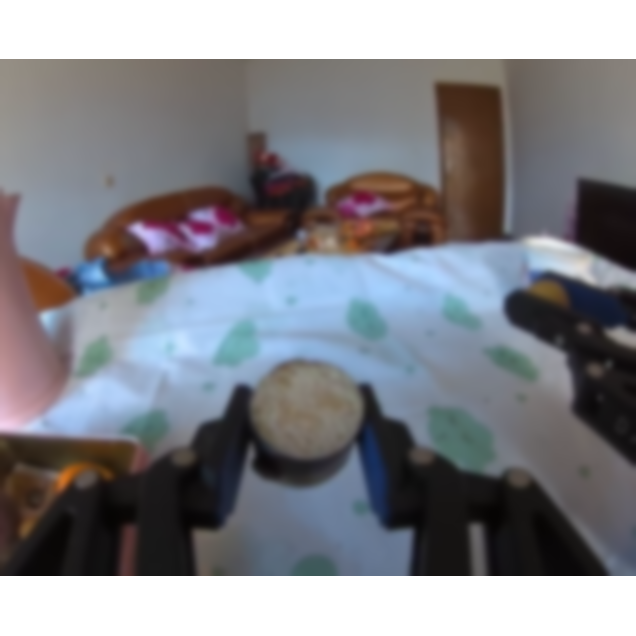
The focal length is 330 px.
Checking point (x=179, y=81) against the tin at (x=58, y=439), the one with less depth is the tin at (x=58, y=439).
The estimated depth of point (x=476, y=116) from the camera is 3.26 m.
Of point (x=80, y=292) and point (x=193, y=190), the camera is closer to point (x=80, y=292).
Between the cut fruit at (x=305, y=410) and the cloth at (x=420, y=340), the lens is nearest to the cut fruit.
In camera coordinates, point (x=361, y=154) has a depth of 3.89 m.
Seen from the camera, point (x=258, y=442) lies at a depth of 0.09 m.
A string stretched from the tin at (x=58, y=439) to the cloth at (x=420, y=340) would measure 0.33 m.
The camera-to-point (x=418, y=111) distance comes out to 3.45 m.
